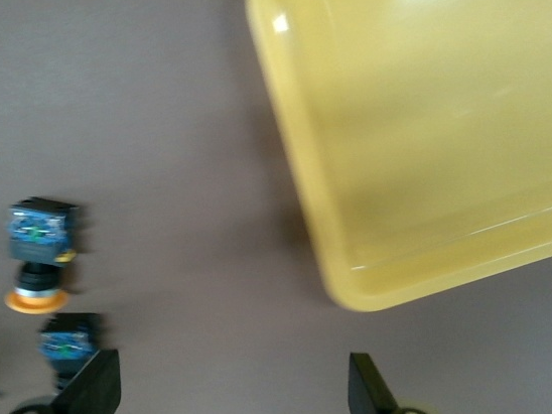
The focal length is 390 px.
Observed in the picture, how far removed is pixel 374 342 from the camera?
1.154 ft

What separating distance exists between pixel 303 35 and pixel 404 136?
0.105m

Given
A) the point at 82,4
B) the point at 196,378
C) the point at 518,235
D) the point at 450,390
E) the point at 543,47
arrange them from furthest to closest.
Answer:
the point at 450,390 > the point at 196,378 > the point at 518,235 > the point at 543,47 > the point at 82,4

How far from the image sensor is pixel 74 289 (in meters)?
0.308

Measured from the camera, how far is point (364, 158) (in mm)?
300

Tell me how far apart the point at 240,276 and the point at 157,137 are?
12.7 centimetres

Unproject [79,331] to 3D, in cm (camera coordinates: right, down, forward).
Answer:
(-15.2, 9.6, 29.1)

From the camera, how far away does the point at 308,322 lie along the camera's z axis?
33.8 centimetres

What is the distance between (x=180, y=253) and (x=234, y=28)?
6.68 inches

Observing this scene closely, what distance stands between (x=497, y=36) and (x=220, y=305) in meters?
0.292

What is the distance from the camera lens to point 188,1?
0.256 meters

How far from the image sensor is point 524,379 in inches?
15.06

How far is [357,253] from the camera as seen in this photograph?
12.73 inches

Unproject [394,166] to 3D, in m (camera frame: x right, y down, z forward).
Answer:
(0.091, -0.031, 0.304)

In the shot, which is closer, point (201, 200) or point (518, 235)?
point (201, 200)

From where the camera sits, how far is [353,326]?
34.4 centimetres

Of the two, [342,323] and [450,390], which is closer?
[342,323]

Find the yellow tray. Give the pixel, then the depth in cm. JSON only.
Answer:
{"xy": [422, 156], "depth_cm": 30.5}
